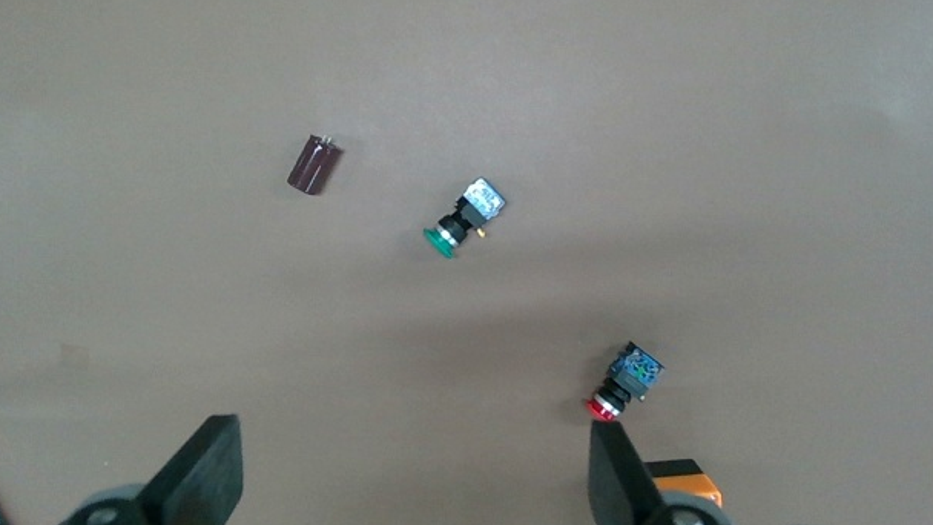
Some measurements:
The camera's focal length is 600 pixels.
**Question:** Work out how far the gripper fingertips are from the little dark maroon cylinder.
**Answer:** 43 cm.

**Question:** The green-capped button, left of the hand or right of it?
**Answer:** Right.

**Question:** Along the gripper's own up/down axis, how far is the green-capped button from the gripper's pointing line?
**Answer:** Up: 1 cm.

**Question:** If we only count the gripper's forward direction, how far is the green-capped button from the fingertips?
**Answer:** 40 cm.

